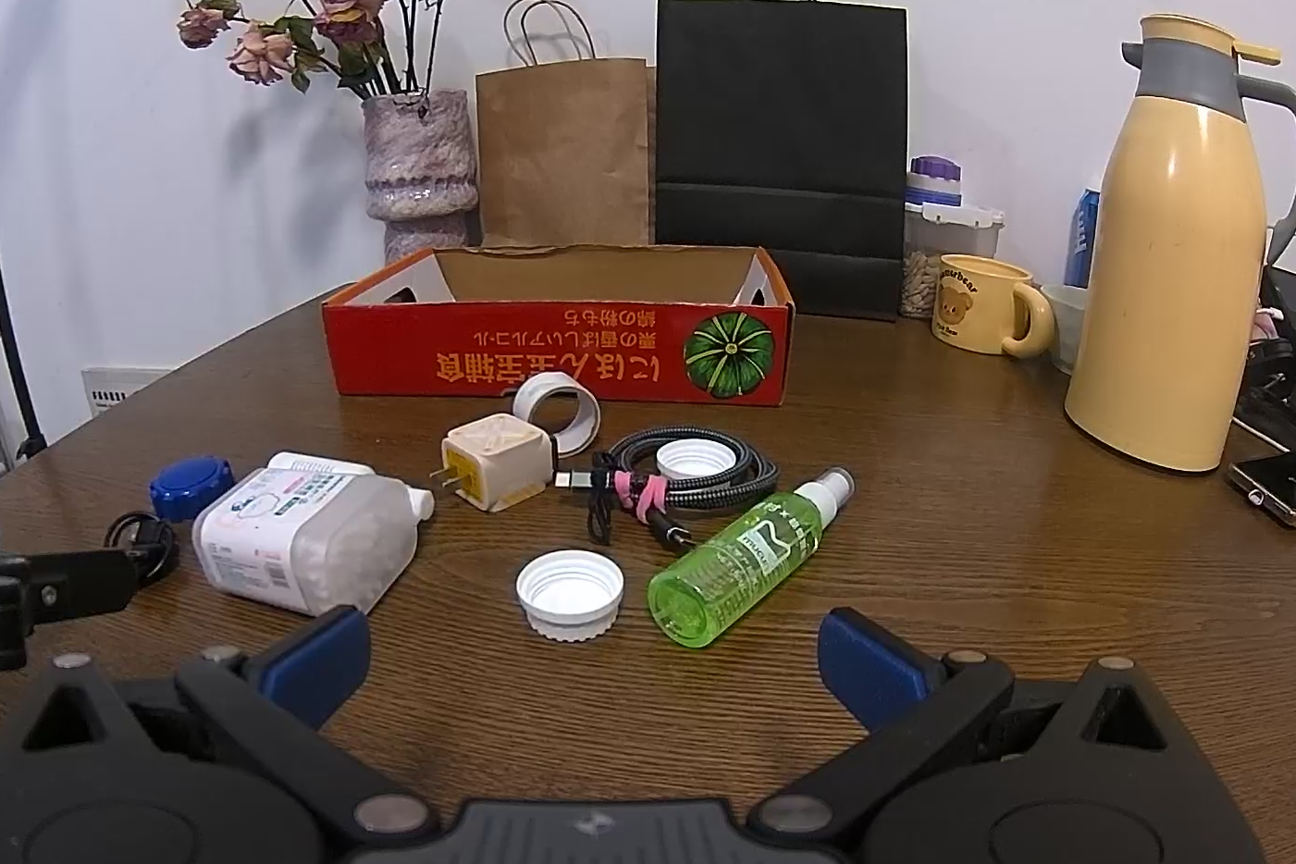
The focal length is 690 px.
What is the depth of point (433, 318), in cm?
44.2
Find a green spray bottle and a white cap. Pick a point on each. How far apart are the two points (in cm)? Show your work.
Green spray bottle: pixel (741, 564), depth ≈ 24.5 cm
White cap: pixel (566, 589), depth ≈ 25.5 cm
Gap across the image ≈ 6.5 cm
Depth gap = 25.5 − 24.5 = 1.0 cm
Distance = √(gap across the image² + depth gap²) = √(6.5² + 1.0²) = 6.6 cm
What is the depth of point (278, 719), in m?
0.07
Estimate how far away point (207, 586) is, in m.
0.28
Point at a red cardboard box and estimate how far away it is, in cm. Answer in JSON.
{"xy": [643, 322], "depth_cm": 42.7}
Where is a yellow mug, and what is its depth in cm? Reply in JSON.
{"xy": [988, 305], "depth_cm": 53.3}
